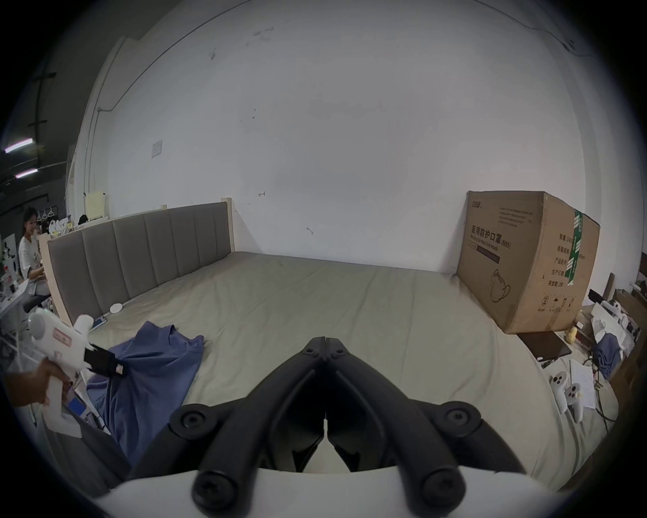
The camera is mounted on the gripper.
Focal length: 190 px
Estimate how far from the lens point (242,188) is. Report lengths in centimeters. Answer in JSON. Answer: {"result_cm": 118.8}
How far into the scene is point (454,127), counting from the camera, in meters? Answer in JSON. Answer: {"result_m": 0.748}
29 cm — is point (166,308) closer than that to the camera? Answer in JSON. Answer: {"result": false}
